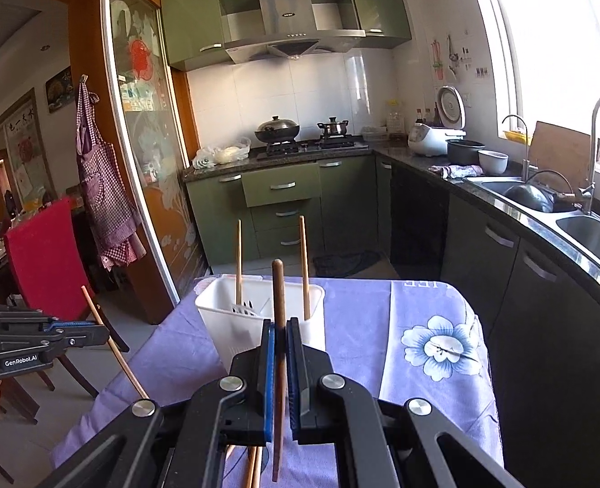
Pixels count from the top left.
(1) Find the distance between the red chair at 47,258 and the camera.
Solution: about 0.84 m
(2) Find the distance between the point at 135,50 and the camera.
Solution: about 1.10 m
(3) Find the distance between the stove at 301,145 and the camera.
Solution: about 1.98 m
